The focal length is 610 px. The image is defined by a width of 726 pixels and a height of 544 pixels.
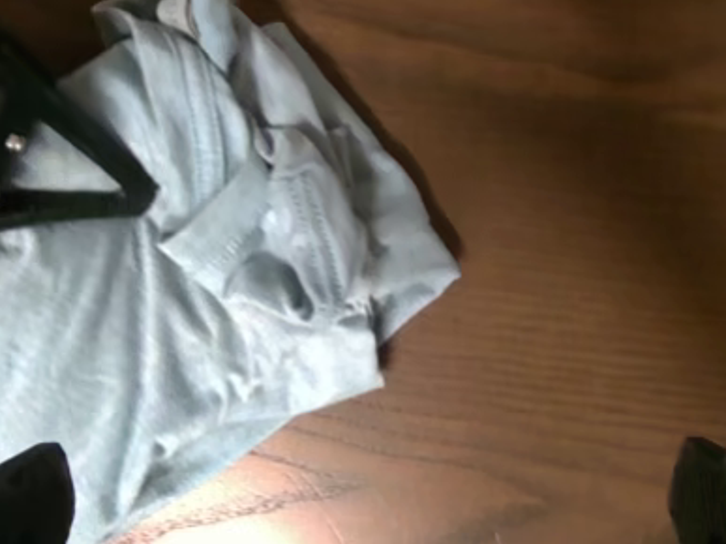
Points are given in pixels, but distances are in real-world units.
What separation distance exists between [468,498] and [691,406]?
10.8 centimetres

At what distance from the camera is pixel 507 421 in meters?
0.269

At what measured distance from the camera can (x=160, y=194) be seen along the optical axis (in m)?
0.247

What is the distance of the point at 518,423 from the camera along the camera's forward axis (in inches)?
10.60

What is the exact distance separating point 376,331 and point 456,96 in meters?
0.111

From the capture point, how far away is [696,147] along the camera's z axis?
274 mm

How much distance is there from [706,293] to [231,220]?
0.211m

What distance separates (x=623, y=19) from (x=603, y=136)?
55mm

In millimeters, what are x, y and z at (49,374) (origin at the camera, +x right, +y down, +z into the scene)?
(-129, 42, 250)

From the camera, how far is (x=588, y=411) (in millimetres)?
270

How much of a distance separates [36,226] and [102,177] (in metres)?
0.035

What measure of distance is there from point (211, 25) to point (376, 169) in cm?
9.0

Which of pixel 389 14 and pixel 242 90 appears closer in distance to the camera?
pixel 242 90

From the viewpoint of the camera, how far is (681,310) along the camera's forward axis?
271mm

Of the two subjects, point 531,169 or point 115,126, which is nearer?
point 115,126

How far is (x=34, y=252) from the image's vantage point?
24.6cm

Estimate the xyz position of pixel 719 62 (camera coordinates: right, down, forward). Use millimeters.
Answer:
(163, -96, 275)

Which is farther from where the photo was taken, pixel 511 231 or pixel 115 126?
pixel 511 231

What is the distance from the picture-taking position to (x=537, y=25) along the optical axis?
275mm

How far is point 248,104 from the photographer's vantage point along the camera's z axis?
254 millimetres

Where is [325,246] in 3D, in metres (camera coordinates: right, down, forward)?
(-0.015, -0.010, 0.245)
